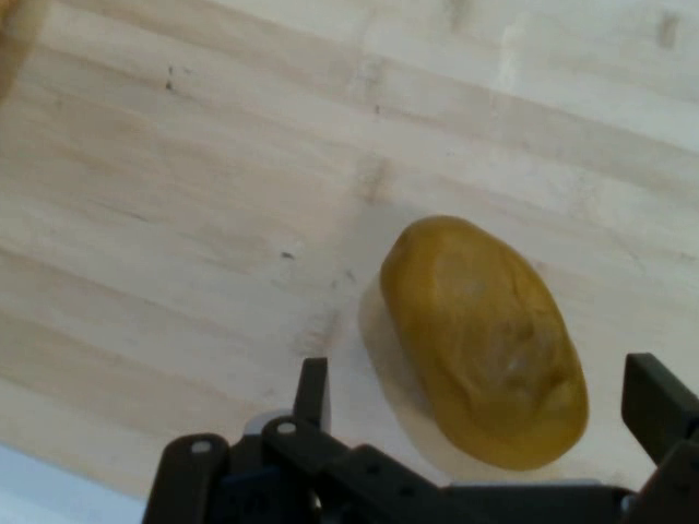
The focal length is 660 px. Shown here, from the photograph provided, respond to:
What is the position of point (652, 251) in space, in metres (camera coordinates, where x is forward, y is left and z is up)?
(0.281, -0.128, 0.004)

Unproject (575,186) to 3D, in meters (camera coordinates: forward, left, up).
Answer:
(0.290, -0.098, 0.033)

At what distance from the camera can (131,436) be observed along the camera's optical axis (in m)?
0.259

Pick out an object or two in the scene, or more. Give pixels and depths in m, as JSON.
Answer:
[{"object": "potato", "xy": [485, 338], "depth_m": 0.213}, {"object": "board", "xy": [217, 198], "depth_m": 0.288}]

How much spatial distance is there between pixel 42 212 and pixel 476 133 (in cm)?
19.2

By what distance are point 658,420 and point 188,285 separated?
0.187 metres

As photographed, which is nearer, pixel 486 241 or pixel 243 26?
pixel 486 241

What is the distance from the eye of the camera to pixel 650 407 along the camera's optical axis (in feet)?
0.521

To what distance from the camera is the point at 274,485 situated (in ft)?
0.399

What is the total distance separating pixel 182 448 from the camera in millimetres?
121

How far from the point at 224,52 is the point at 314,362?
190 millimetres

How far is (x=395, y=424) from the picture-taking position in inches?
10.32

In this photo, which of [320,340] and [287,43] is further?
[287,43]

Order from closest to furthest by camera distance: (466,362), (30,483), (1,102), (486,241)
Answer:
1. (466,362)
2. (486,241)
3. (30,483)
4. (1,102)

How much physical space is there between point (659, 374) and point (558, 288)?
0.396 ft

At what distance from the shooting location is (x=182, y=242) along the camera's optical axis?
0.282m

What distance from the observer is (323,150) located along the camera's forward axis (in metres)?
0.295

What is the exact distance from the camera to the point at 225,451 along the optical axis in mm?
121
